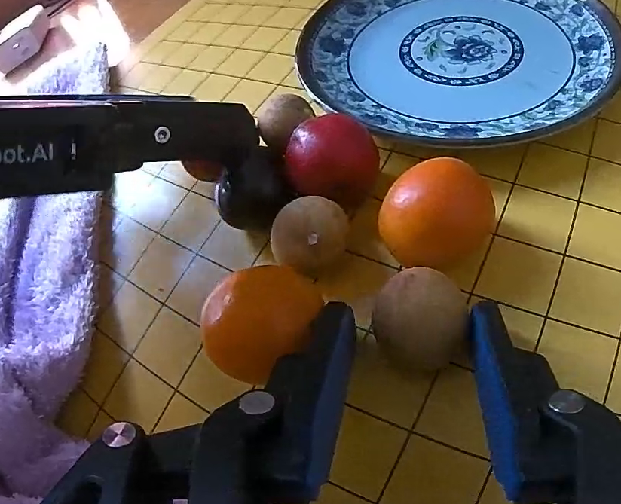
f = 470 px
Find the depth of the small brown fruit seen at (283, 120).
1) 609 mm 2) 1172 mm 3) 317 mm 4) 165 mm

4

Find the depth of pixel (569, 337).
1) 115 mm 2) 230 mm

1

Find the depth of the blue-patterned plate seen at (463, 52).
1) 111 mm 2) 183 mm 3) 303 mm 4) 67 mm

2

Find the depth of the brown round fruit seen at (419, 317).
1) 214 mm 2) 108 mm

2

